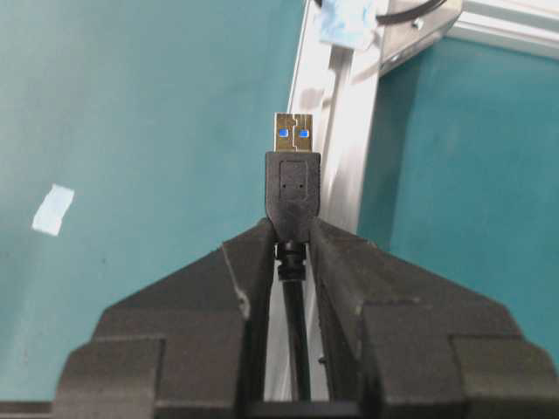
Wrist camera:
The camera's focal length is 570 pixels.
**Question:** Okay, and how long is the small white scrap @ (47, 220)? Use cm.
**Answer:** 1.8 centimetres

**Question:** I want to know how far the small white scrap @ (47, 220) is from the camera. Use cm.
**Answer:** 21.0 centimetres

